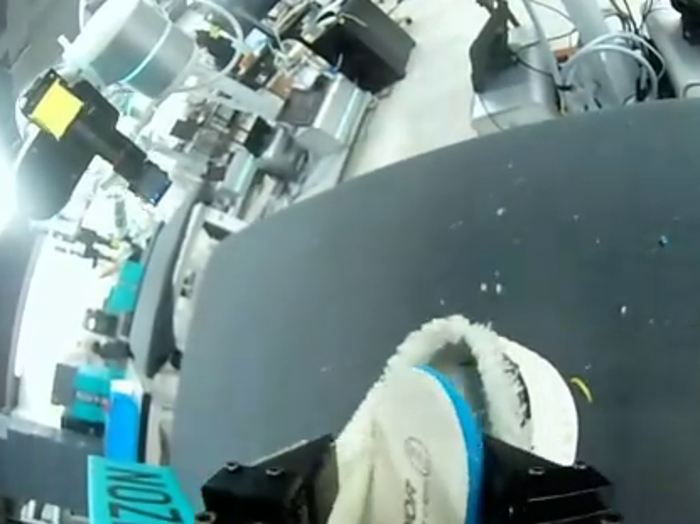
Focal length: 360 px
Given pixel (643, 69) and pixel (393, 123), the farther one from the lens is pixel (393, 123).
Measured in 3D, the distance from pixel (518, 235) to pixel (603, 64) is 34 inches.
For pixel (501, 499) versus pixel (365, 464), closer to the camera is pixel (501, 499).
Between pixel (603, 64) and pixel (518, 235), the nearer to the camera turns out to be pixel (518, 235).
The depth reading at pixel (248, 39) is 75 inches.
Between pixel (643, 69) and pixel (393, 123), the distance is 51 inches.
